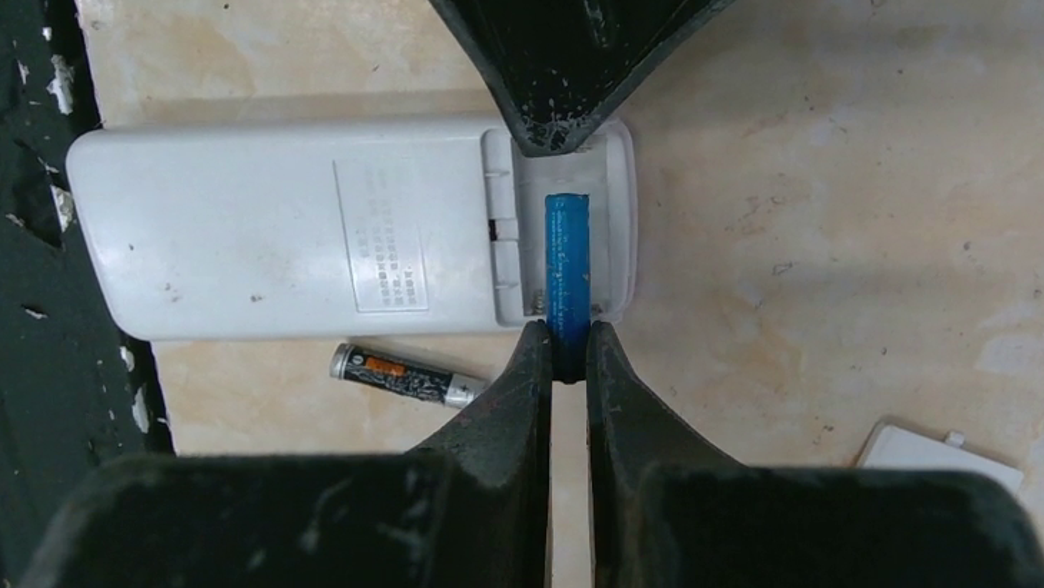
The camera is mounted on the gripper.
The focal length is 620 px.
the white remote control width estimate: 53 mm
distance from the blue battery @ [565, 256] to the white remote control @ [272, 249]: 71 mm
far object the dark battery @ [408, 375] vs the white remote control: the dark battery
